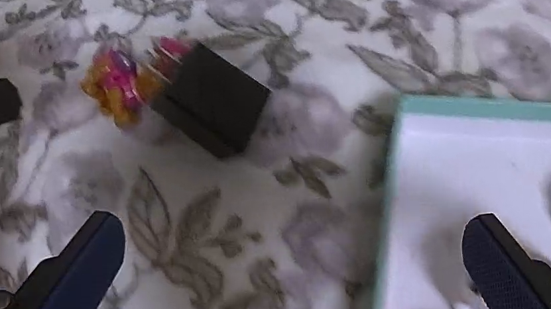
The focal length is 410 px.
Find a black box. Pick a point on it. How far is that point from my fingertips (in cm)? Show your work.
Where the fingertips would meet: at (293, 208), depth ≈ 12.9 cm
Black box: at (212, 106), depth ≈ 19.9 cm
Forward = object depth - fingertip depth = 19.9 - 12.9 = 7.0 cm
Right of the fingertips ≈ -4.0 cm
Down from the fingertips ≈ -3.1 cm
Total distance = √(forward² + right² + down²) = √(7.0² + (-4.0)² + (-3.1)²) = 8.6 cm
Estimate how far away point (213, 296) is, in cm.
17.7
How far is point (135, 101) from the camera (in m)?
0.232
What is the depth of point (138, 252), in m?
0.192
